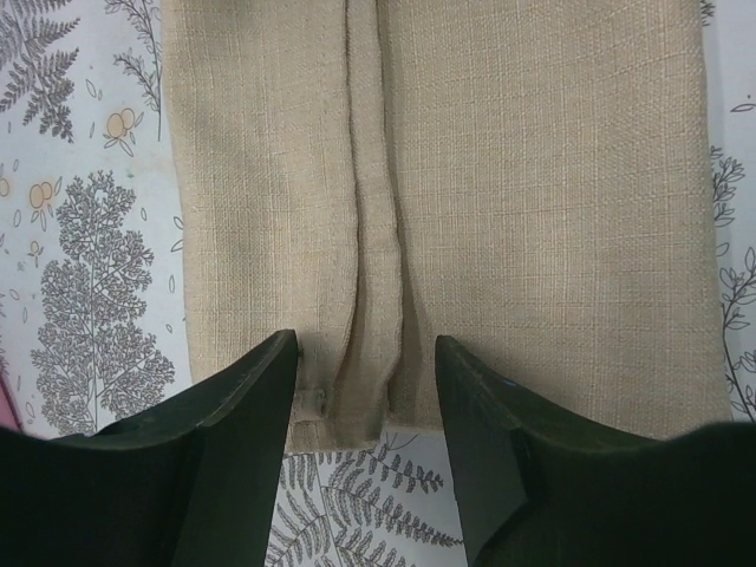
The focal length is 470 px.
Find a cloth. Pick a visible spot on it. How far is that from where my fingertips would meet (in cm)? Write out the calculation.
Where the fingertips would meet: pixel (364, 343), depth ≈ 14.9 cm
Cloth: pixel (478, 171), depth ≈ 14.7 cm
Forward = object depth - fingertip depth = 14.7 - 14.9 = -0.2 cm
Right of the fingertips ≈ 3.6 cm
Down from the fingertips ≈ -5.5 cm
Distance = sqrt(forward^2 + right^2 + down^2) = sqrt((-0.2)^2 + 3.6^2 + (-5.5)^2) = 6.6 cm
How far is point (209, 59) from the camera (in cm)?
16.1
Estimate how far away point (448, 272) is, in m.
0.153
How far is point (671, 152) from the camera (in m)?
0.122
